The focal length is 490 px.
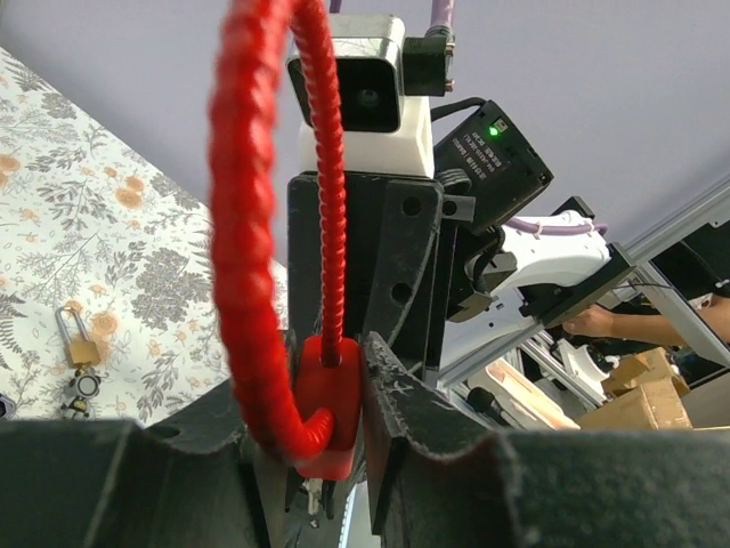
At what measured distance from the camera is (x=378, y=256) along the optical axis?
19.2 centimetres

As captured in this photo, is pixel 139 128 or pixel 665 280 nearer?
pixel 139 128

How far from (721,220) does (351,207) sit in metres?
0.909

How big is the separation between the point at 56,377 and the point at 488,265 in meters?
0.447

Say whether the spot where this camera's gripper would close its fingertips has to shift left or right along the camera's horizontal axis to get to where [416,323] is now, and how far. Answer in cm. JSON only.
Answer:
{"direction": "right", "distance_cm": 3.4}

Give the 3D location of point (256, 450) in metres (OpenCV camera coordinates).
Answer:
(-0.017, 0.027, 0.074)

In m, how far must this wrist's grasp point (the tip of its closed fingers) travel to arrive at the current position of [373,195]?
0.076

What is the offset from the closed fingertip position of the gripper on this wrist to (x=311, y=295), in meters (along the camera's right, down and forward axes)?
(-0.009, -0.012, 0.040)

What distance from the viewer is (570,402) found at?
60.00 inches

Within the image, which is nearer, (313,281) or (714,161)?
(313,281)

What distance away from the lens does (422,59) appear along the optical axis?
178 millimetres

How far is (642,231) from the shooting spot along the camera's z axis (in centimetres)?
80.6

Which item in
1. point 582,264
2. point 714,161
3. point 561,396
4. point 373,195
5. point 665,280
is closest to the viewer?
point 373,195

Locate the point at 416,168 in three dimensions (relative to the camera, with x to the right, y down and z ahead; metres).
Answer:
(0.022, -0.045, 0.210)

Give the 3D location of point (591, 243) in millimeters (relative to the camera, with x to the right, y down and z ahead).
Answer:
(213, -28, 476)

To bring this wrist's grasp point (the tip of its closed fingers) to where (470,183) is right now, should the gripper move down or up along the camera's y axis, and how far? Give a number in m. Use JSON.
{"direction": "up", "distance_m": 0.069}

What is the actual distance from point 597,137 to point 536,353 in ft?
2.716

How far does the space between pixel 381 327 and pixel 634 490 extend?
153 mm

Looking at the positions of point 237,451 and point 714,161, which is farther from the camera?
point 714,161

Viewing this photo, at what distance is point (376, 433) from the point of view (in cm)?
9.5

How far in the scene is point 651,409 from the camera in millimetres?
2966

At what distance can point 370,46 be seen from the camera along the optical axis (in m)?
0.175

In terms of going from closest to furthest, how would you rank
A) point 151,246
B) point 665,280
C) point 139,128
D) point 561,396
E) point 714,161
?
1. point 151,246
2. point 714,161
3. point 139,128
4. point 665,280
5. point 561,396

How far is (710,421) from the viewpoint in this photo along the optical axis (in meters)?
4.136

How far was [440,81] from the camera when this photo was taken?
18.4cm

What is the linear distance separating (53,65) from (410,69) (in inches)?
33.47

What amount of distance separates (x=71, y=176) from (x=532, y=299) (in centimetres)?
64.0
